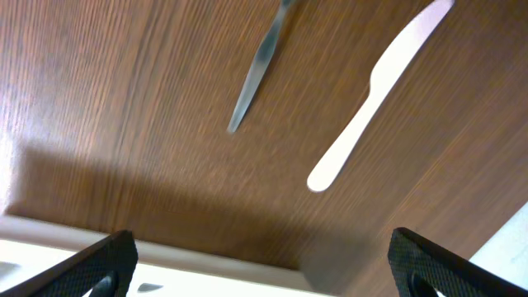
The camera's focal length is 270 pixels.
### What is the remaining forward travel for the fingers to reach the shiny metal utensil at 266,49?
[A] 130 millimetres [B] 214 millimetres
A

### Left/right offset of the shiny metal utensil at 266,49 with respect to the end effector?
2 millimetres right

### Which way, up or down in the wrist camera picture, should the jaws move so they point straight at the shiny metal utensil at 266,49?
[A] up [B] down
A

